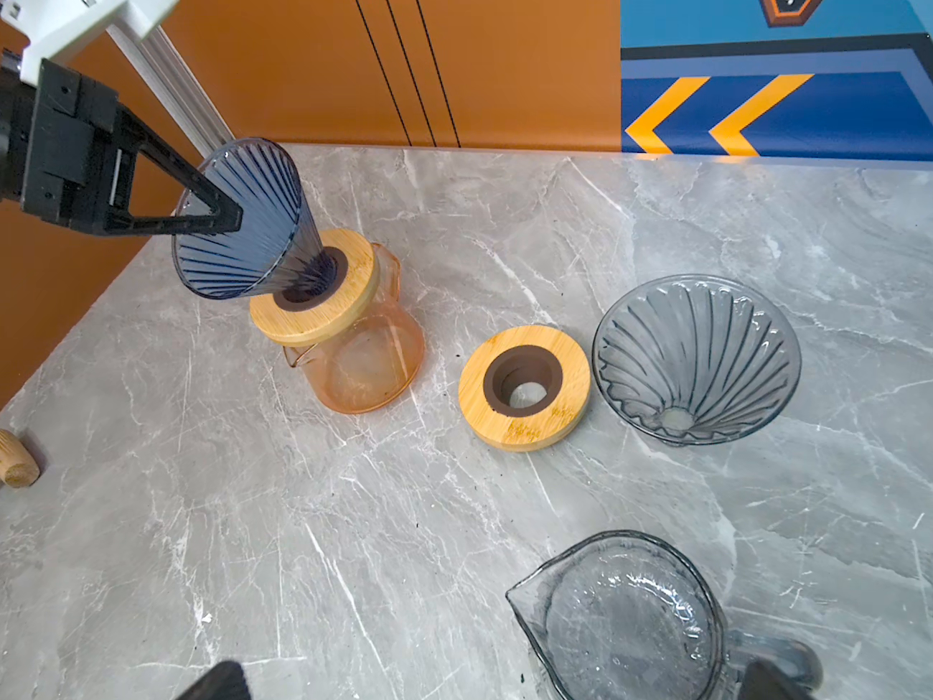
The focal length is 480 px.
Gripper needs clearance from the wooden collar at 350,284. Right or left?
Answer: Right
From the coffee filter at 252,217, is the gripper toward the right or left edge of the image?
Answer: Right
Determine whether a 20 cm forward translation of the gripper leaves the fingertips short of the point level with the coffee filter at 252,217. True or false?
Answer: True
